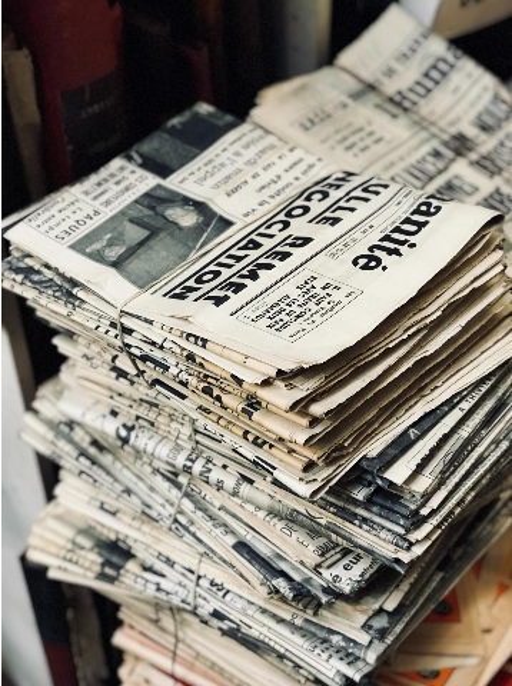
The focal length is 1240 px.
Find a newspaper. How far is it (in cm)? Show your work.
Pixel: (371, 136)
Opposite edges: (265, 90), (505, 193)
Size in the image = √((505 − 265)² + (193 − 90)²) = 261 px
Real size ≈ 25.0 cm
Distance = focal length × real size ÷ size in the image = 1240 × 25.0 ÷ 261 = 118.8 cm
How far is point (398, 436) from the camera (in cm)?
90.9
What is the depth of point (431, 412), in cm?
93.1
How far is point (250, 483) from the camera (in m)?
0.974
